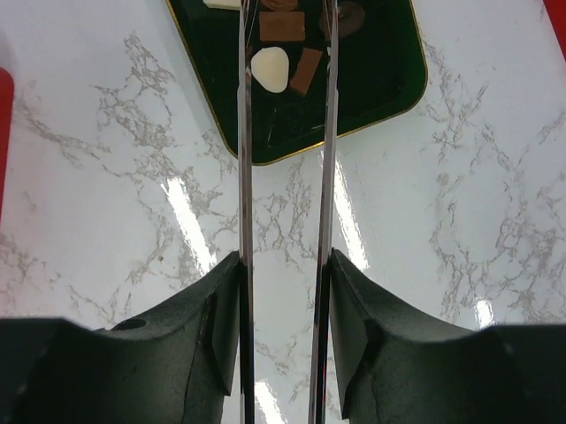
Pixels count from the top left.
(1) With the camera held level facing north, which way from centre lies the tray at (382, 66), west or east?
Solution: east
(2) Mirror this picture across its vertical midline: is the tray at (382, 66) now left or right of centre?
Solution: left
